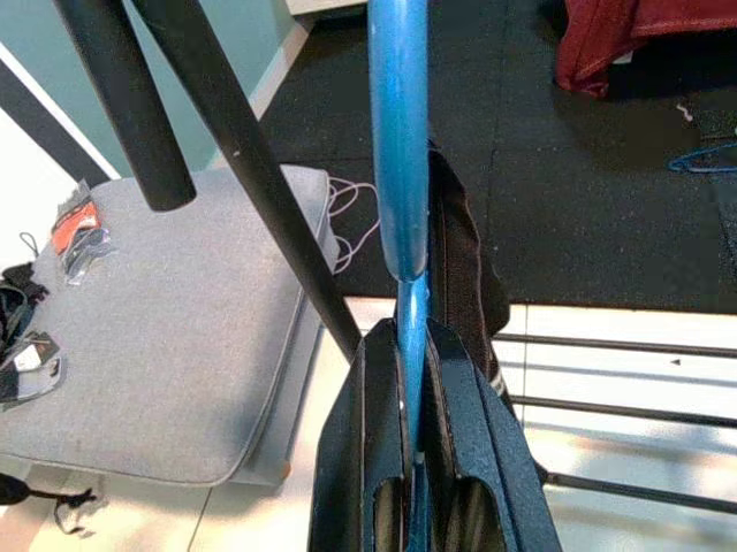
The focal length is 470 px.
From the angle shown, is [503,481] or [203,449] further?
[203,449]

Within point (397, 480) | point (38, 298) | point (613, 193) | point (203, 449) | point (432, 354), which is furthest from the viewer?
point (613, 193)

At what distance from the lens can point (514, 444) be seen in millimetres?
73

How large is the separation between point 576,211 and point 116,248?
0.937m

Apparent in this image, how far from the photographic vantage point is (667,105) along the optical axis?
1176mm

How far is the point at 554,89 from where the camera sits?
4.340 ft

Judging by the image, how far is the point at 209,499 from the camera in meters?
0.880

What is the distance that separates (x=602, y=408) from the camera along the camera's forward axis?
79.2cm

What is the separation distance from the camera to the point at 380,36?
0.211ft

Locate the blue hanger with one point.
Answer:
(399, 173)

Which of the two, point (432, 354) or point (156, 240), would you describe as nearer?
point (432, 354)

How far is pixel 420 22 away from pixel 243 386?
0.573m

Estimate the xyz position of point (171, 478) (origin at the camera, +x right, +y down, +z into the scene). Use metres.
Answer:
(-0.233, 0.246, 0.555)

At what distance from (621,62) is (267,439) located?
1.364m

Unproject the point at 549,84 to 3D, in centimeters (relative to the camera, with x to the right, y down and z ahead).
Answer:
(52.2, -53.7, 133.9)

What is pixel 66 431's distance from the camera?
23.79 inches

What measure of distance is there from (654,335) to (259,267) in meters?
0.711

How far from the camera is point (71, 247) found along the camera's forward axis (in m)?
0.787
